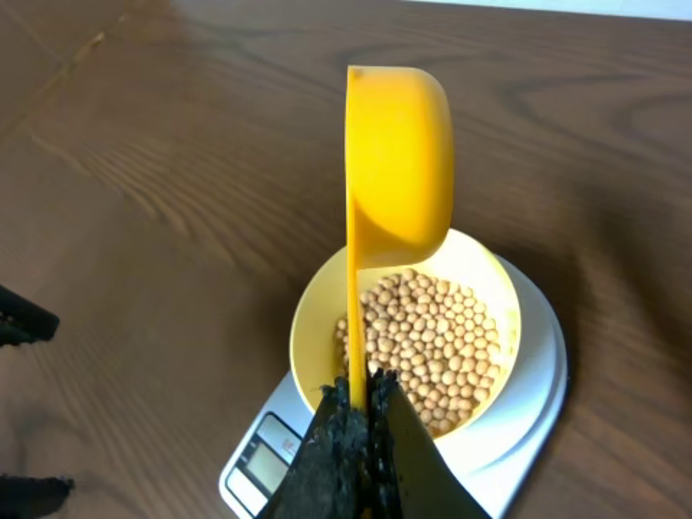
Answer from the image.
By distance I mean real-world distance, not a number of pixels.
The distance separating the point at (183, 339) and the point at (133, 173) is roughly 0.251 meters.
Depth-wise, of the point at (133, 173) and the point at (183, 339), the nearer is the point at (183, 339).
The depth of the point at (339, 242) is 0.382 meters.
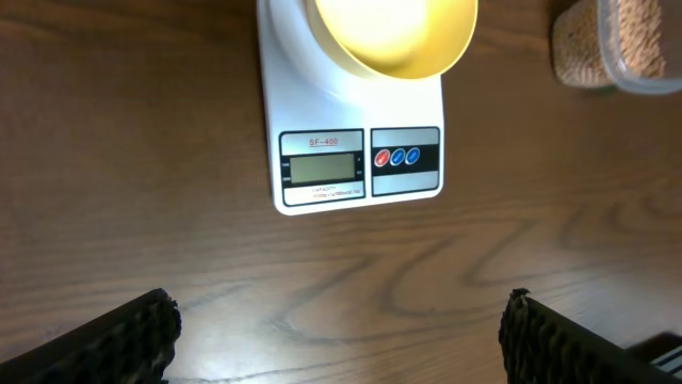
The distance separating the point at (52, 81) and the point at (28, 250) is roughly 0.105 meters.
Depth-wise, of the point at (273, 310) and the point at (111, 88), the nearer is the point at (111, 88).
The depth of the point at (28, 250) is 0.211 meters.
